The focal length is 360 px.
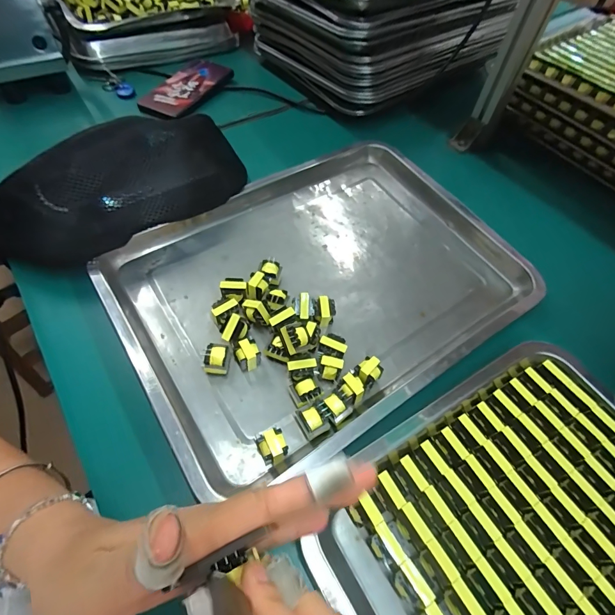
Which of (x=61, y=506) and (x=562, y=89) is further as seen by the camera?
(x=562, y=89)

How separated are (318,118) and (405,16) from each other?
0.543 feet

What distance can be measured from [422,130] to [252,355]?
49.7cm

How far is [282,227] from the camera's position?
41.5 cm

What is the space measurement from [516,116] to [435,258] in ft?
1.085

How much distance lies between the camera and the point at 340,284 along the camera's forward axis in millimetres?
382

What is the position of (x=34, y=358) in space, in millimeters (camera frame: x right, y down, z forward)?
(-794, 148, 1047)

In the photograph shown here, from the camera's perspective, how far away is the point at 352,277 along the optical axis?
0.389 metres

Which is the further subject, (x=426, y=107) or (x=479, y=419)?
(x=426, y=107)

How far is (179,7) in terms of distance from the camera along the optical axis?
0.633m

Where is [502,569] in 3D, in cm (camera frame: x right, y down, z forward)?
(12.5, 16.8, 23.2)

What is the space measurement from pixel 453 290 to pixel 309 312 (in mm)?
165

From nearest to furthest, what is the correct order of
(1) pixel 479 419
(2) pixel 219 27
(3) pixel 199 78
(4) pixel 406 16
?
(1) pixel 479 419 < (4) pixel 406 16 < (3) pixel 199 78 < (2) pixel 219 27

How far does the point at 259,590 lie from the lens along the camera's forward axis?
0.500 feet

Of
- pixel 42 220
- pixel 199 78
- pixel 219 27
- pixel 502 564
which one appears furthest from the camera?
pixel 219 27

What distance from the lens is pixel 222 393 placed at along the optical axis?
0.304 metres

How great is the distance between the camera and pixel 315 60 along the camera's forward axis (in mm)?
534

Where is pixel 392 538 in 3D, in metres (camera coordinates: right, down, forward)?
(0.055, 0.150, 0.234)

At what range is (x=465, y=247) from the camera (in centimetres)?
42.2

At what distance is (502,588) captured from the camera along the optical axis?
0.739ft

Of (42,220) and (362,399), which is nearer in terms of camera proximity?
(362,399)

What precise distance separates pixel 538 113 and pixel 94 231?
24.06 inches

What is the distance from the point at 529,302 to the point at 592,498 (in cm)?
18.0
